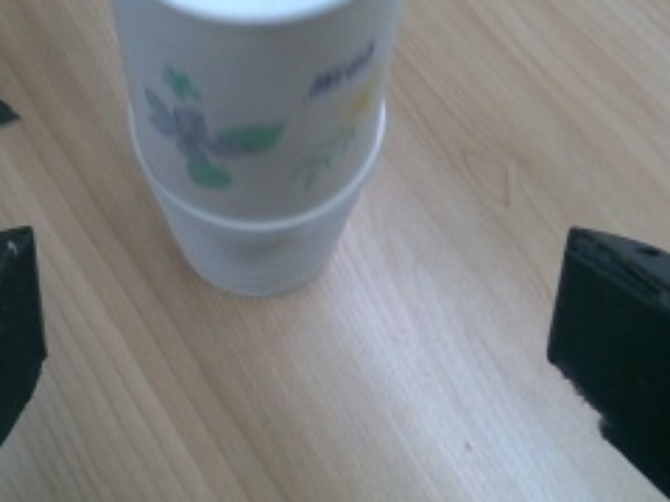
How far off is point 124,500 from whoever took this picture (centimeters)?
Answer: around 23 centimeters
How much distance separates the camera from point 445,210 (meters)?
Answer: around 0.28 meters
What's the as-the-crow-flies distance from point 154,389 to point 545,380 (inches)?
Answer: around 6 inches
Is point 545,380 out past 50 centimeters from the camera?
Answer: no
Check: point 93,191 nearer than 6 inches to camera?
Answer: no
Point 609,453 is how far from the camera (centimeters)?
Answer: around 26 centimeters
